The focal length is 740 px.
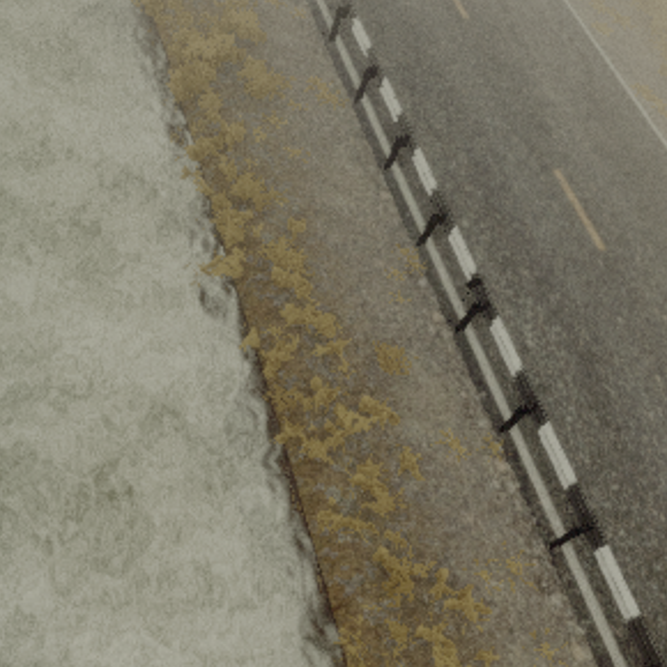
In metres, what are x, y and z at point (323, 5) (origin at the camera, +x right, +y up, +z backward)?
(-0.31, 7.62, -17.89)

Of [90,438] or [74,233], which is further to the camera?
[74,233]

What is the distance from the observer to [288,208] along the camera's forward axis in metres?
14.1

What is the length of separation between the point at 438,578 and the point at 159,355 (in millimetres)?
5642

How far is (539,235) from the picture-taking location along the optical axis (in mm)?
15013

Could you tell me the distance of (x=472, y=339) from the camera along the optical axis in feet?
43.2

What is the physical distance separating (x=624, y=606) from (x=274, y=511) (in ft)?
16.8

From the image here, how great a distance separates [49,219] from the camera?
13.1m

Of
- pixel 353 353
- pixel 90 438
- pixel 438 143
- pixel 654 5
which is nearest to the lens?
pixel 90 438

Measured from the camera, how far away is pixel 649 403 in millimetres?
13211

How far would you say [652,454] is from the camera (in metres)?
12.6

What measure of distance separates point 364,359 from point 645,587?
18.1 ft

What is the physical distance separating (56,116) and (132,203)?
105 inches

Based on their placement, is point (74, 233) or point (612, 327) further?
point (612, 327)

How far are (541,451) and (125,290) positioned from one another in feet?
24.6

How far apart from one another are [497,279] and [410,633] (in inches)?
270

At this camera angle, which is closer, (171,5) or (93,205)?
(93,205)

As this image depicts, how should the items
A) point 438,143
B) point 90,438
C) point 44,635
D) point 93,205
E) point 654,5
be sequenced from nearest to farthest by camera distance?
1. point 44,635
2. point 90,438
3. point 93,205
4. point 438,143
5. point 654,5

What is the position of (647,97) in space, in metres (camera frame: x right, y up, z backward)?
(7.71, 5.76, -19.27)

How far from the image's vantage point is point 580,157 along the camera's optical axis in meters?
16.8

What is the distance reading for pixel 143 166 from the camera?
47.0 feet

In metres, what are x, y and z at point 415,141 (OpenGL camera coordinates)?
(1.51, 3.63, -14.55)

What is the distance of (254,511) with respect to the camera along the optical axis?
10871mm
